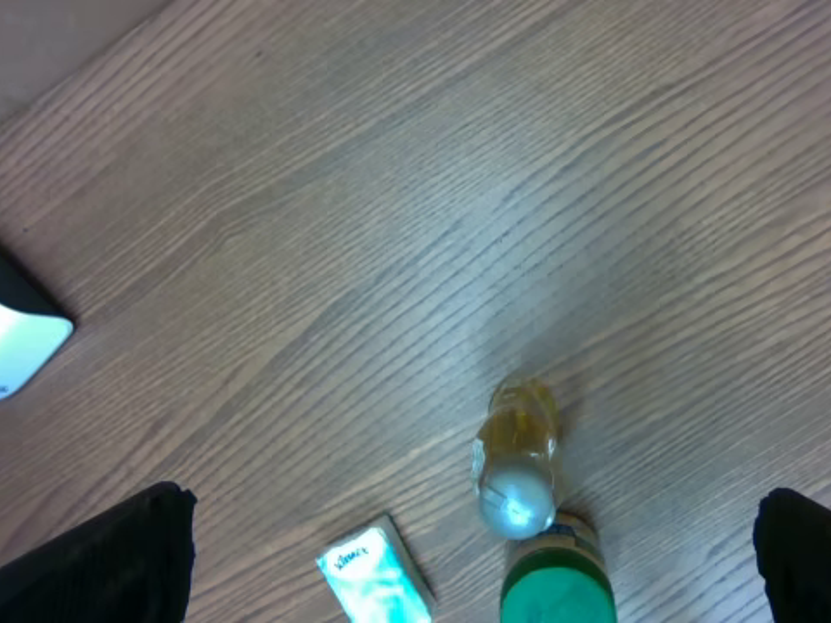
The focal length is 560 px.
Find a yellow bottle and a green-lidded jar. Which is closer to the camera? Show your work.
Yellow bottle: at (518, 435), depth ≈ 27.1 cm
Green-lidded jar: at (556, 589), depth ≈ 30.8 cm
Comparison: 27.1 < 30.8
Closer: yellow bottle
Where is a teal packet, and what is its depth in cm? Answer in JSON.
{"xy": [367, 568], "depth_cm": 37.7}
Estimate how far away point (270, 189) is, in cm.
40.3
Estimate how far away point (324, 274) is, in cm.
40.1
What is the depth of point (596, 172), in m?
0.385
